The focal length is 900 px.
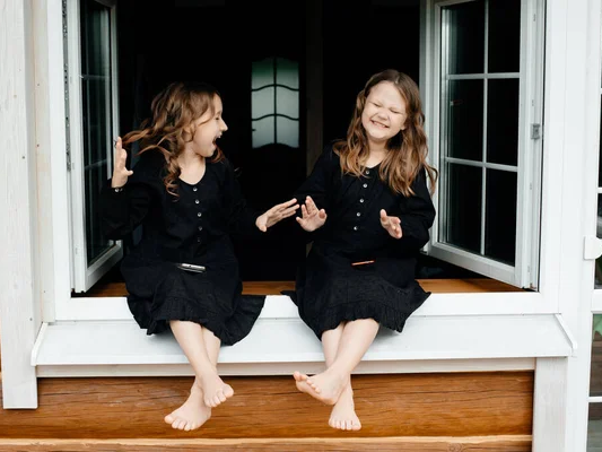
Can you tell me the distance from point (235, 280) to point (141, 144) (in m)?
0.58

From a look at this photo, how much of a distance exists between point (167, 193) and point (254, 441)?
2.95 feet

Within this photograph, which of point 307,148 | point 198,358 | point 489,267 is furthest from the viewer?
point 307,148

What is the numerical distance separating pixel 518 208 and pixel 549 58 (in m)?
0.52

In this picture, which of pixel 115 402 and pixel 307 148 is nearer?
pixel 115 402

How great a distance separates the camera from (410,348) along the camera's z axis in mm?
2955

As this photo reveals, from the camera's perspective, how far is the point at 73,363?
288 centimetres

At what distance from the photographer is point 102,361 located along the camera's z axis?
2891 millimetres

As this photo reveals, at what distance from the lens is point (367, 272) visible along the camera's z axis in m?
3.04

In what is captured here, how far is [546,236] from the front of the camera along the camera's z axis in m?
3.05

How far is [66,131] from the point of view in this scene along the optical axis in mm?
3012

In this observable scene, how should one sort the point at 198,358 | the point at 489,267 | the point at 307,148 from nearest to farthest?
1. the point at 198,358
2. the point at 489,267
3. the point at 307,148

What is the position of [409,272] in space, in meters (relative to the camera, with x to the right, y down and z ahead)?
(0.38, 0.16, 3.18)

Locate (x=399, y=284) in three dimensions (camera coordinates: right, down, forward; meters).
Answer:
(0.34, 0.20, 3.13)

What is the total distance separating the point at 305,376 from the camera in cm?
258

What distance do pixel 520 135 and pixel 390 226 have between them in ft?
1.98

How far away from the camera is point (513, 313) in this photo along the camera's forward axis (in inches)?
123

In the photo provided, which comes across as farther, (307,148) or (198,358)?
(307,148)

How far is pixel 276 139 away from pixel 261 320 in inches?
180

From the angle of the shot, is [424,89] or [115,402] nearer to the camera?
[115,402]

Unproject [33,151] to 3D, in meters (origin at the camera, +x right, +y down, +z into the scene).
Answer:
(-0.87, -0.24, 2.92)

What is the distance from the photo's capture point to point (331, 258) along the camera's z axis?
10.4 feet

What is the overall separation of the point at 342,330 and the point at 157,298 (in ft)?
1.96
